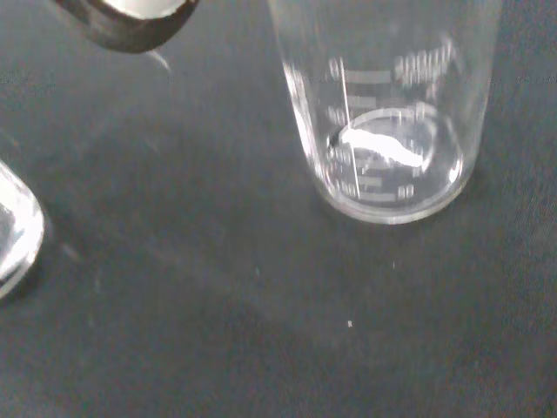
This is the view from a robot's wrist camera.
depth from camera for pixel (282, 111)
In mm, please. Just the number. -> 238
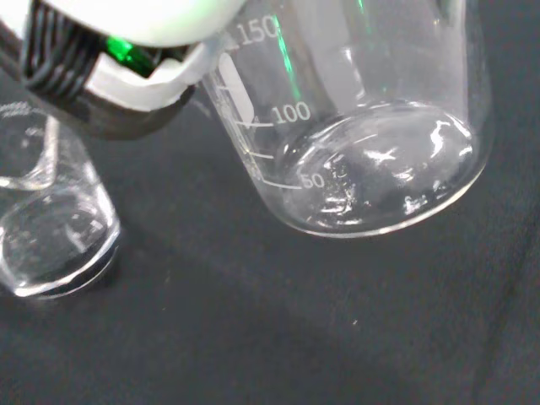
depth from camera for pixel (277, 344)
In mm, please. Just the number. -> 248
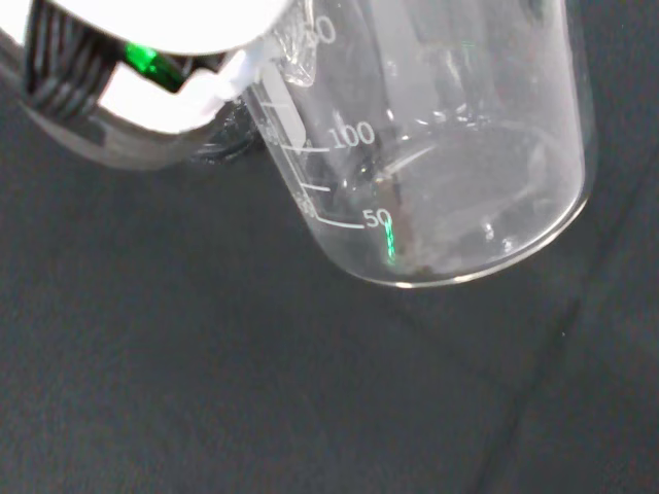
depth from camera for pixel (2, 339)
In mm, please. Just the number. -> 275
